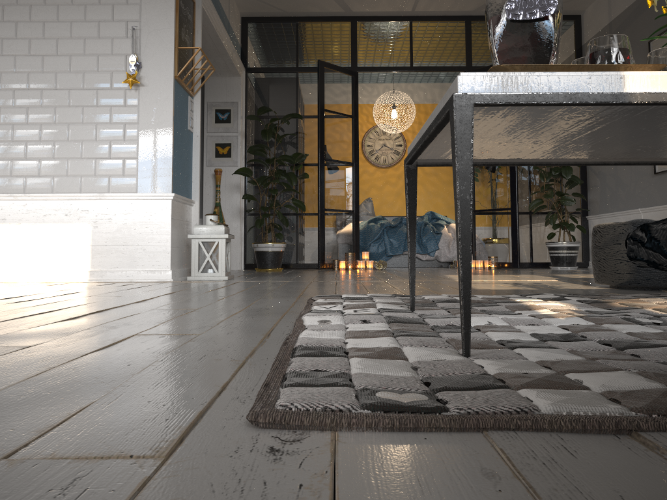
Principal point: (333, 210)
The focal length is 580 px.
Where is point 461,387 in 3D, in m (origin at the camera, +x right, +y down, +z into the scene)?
(0.17, 0.23, 0.75)

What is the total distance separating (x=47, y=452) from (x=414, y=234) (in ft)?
4.07

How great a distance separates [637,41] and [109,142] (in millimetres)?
4906

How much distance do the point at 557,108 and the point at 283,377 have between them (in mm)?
695

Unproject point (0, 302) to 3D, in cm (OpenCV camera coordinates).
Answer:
(-131, 36, 227)

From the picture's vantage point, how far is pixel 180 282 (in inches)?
150

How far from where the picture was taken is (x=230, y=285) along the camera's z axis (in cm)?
342

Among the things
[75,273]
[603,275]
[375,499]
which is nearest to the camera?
[375,499]

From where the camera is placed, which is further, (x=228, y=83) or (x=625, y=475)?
(x=228, y=83)

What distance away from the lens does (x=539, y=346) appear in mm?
1081

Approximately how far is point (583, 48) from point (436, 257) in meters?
3.01

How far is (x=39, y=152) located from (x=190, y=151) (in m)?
1.04

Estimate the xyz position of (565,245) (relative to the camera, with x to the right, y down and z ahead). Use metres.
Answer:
(2.45, 0.37, 6.10)

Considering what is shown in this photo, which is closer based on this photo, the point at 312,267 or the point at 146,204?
the point at 146,204

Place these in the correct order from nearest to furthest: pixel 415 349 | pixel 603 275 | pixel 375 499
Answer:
1. pixel 375 499
2. pixel 415 349
3. pixel 603 275

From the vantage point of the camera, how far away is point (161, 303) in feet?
7.38

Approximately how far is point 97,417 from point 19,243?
3.71 meters

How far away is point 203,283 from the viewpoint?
364cm

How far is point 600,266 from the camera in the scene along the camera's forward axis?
3002mm

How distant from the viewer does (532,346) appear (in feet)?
3.51

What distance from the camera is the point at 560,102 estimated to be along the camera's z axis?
1.00 m

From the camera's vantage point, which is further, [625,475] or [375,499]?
[625,475]

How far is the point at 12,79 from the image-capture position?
13.0ft
